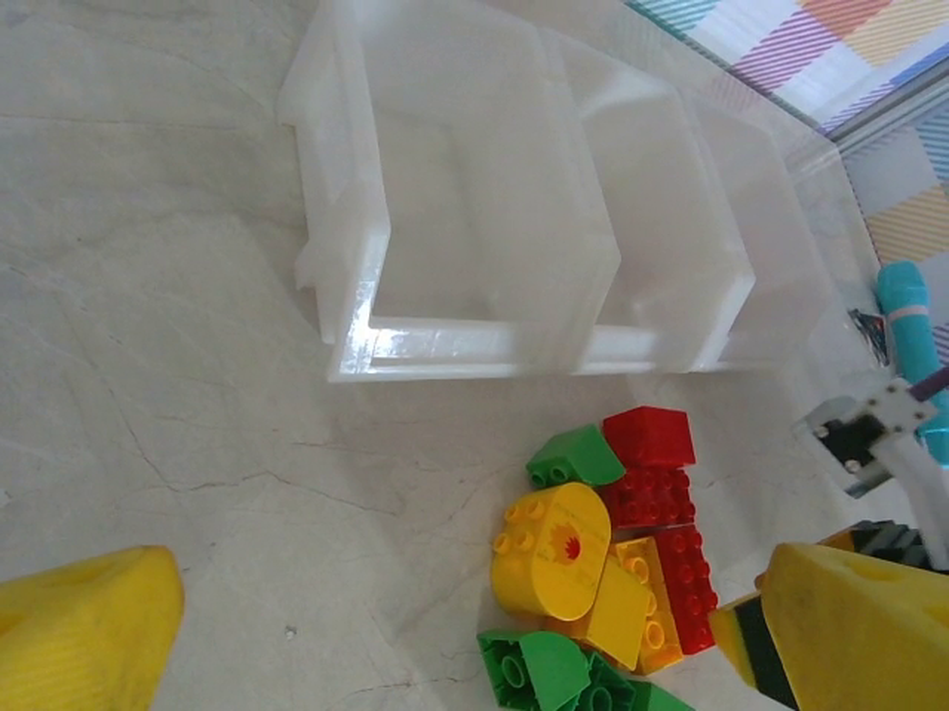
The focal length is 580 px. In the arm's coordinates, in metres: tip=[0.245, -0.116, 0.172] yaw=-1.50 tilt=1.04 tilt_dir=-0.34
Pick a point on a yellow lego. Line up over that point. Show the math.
Yellow lego: at (552, 547)
Going straight down, the gripper lands at: (226, 614)
Offset right in the picture ≈ 0.127 m
Offset up in the picture ≈ 0.029 m
Picture right, in the arm's axes = (cos(yaw), sin(yaw)) = (cos(-1.50), sin(-1.50)) = (0.071, -0.997)
Picture up, in the arm's axes = (-sin(yaw), cos(yaw)) = (0.997, 0.071)
Move = offset right × picture right + offset up × picture up = 0.127 × (0.071, -0.997) + 0.029 × (0.997, 0.071) = (0.038, -0.125) m
New position = tip + move = (0.245, -0.116) + (0.038, -0.125) = (0.283, -0.241) m
Distance to move = √(0.038² + (-0.125)²) = 0.131 m
Lined up to begin with (within 0.02 m)? 0.131 ≥ 0.02, so no
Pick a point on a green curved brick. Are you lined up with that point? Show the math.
Green curved brick: at (579, 455)
Going straight down, the gripper lands at: (226, 614)
Offset right in the picture ≈ 0.147 m
Offset up in the picture ≈ 0.074 m
Picture right, in the arm's axes = (cos(yaw), sin(yaw)) = (cos(-1.50), sin(-1.50)) = (0.071, -0.997)
Picture up, in the arm's axes = (-sin(yaw), cos(yaw)) = (0.997, 0.071)
Move = offset right × picture right + offset up × picture up = 0.147 × (0.071, -0.997) + 0.074 × (0.997, 0.071) = (0.084, -0.141) m
New position = tip + move = (0.245, -0.116) + (0.084, -0.141) = (0.329, -0.257) m
Distance to move = √(0.084² + (-0.141)²) = 0.164 m
Lined up (within 0.02 m)? 0.164 ≥ 0.02, so no
